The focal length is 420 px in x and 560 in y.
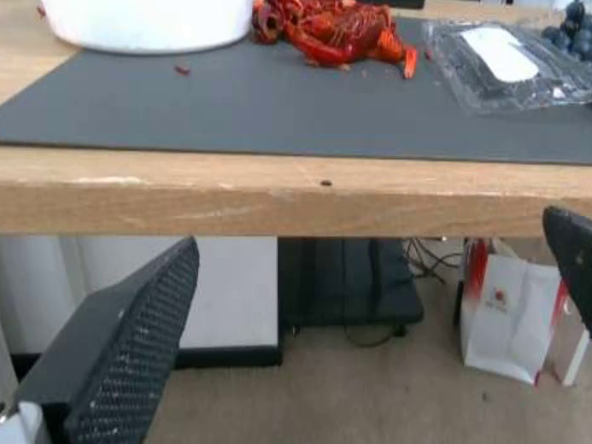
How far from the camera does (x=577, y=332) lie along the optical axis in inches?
41.37

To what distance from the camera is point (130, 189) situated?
207 mm

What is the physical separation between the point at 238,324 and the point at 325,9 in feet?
2.571

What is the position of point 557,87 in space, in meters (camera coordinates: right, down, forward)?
(0.199, -0.077, 0.296)

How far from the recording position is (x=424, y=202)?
213 millimetres

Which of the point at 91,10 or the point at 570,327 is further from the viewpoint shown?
the point at 570,327

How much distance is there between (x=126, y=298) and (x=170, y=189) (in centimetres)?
11.8

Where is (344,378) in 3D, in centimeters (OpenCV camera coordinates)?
(12.9, 31.6, 111.7)

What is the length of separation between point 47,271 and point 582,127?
1.038m

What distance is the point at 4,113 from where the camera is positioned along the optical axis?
9.97 inches

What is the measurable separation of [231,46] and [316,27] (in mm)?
84

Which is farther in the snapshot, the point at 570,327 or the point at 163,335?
the point at 570,327

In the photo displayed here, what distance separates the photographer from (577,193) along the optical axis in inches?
8.53

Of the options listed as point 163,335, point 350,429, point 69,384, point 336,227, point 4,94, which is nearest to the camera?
point 69,384

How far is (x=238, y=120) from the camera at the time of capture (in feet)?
0.871

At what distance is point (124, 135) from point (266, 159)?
0.083 m

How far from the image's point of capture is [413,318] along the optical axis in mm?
1200

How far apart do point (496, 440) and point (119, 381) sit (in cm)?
111.6

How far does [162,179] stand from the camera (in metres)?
0.210

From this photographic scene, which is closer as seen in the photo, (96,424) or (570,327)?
(96,424)

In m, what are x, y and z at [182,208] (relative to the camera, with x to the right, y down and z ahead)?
(-0.057, -0.005, 0.211)

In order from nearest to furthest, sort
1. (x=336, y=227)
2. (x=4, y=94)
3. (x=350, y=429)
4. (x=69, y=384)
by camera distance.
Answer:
(x=69, y=384), (x=336, y=227), (x=4, y=94), (x=350, y=429)

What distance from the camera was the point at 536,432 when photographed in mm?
1004
